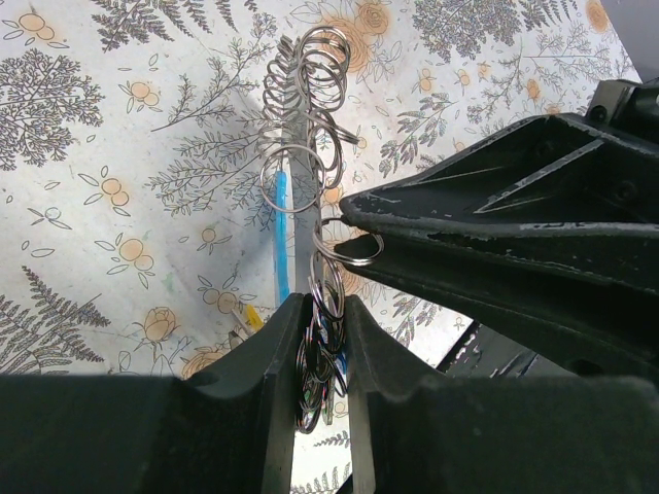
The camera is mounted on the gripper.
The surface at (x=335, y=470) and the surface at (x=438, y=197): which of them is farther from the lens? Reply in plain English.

The surface at (x=335, y=470) is the more distant one.

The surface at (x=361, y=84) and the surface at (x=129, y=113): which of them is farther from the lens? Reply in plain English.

The surface at (x=361, y=84) is the more distant one.

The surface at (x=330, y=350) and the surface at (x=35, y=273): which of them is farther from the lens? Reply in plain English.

The surface at (x=35, y=273) is the more distant one.

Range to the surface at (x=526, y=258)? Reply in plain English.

Looks like 104 millimetres.

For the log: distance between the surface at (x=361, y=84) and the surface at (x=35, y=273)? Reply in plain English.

About 243 millimetres apart.

